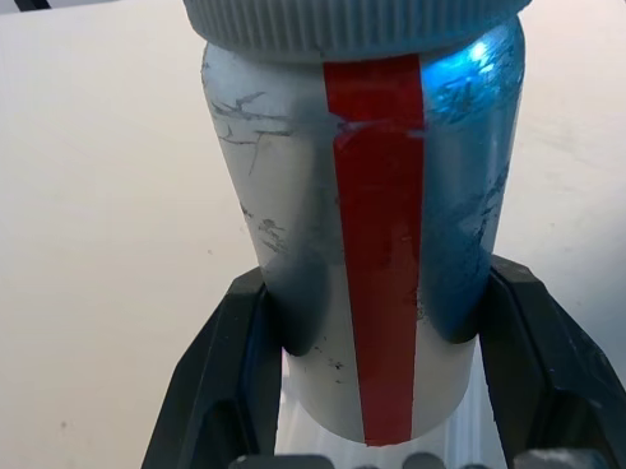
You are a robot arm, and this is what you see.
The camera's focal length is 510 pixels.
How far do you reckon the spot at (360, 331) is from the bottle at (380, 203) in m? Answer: 0.034
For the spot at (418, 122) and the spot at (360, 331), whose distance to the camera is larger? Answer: spot at (360, 331)
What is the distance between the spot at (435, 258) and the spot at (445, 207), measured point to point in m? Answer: 0.012
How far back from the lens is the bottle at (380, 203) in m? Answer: 0.085
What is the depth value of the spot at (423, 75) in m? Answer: 0.074
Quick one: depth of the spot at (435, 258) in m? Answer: 0.095
